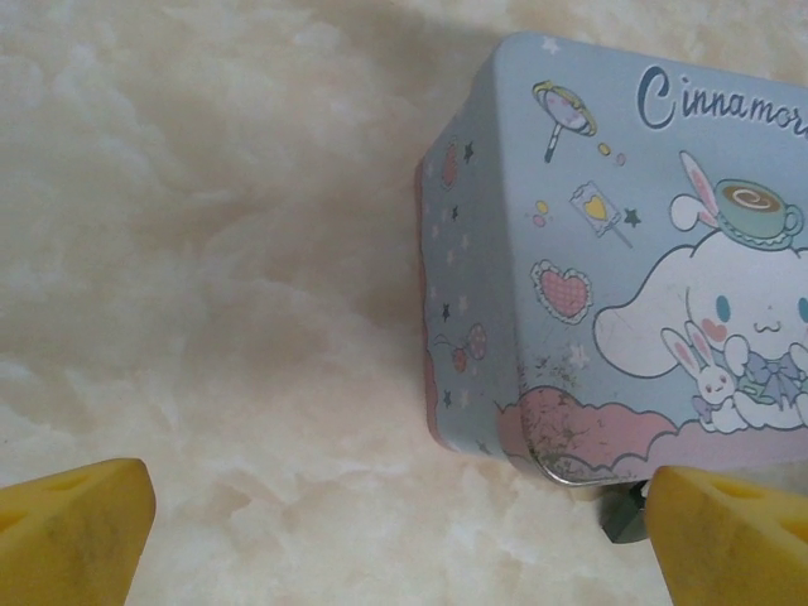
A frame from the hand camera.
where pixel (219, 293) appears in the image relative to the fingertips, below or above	above
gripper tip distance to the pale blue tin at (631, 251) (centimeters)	9.7
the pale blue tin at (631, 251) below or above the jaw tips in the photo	above
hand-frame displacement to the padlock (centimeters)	right: 8.7, down: 8.6, forward: 6.7
